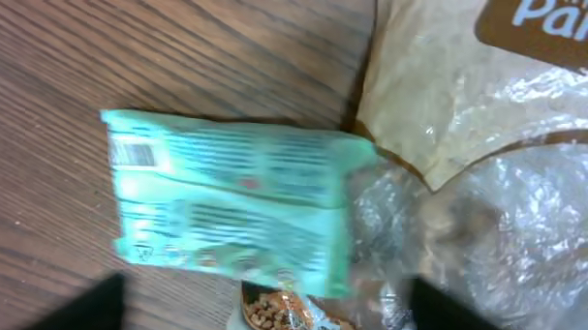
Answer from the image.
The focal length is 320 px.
<question>where's the mint-green packet from the tool tip, lateral vertical and depth</question>
<answer>1.8 centimeters to the left, 1.0 centimeters up, 4.6 centimeters forward</answer>
